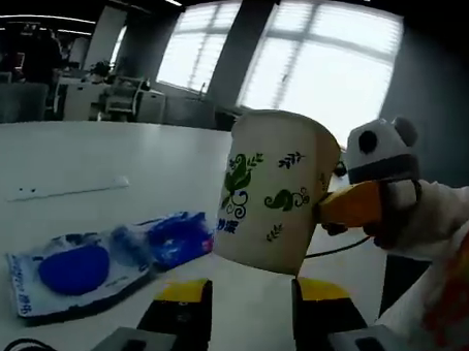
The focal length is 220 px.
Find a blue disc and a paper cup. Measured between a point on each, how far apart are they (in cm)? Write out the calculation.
Blue disc: at (74, 272), depth ≈ 18.7 cm
Paper cup: at (283, 155), depth ≈ 11.1 cm
Offset in the image plane ≈ 26.6 cm
Depth offset = 18.7 - 11.1 = 7.6 cm
Distance = sqrt(offset in the image plane^2 + depth offset^2) = sqrt(26.6^2 + 7.6^2) = 27.7 cm
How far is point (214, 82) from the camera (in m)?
2.95
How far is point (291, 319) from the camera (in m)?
0.27
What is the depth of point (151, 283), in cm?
24.8
